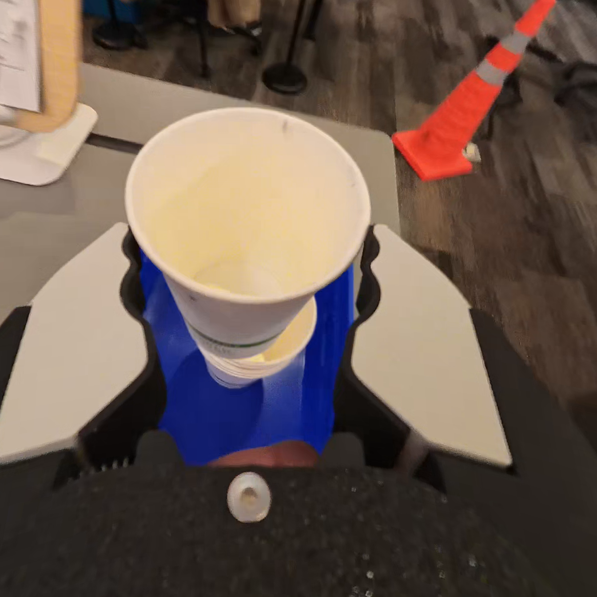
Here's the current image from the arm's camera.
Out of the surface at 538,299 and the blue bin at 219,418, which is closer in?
the blue bin at 219,418

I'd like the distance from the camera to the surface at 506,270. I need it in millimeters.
1562 millimeters

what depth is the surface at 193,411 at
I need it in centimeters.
35.6 centimeters

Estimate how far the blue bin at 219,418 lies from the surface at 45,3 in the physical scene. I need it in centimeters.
41.1 centimeters

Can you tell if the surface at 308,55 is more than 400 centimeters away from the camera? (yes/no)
no

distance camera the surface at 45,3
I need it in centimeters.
25.5 centimeters

